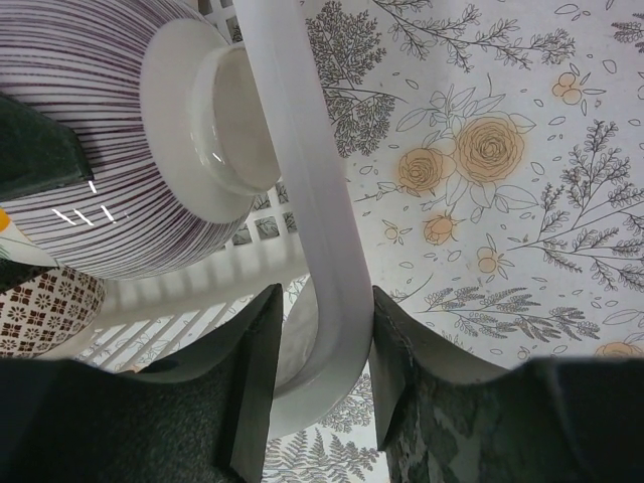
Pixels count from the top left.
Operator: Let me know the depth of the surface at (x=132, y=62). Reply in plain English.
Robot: 115 millimeters from the camera.
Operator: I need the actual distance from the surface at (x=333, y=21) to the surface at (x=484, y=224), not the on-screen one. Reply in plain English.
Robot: It comes to 155 millimeters.
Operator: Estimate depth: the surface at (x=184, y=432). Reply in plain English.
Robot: The camera is 61 millimeters from the surface at (x=184, y=432).
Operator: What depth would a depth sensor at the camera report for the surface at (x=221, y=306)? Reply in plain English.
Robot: Its depth is about 296 millimeters.
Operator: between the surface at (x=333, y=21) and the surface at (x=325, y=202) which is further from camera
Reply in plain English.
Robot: the surface at (x=333, y=21)
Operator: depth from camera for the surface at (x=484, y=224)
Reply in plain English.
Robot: The surface at (x=484, y=224) sits about 248 millimeters away.
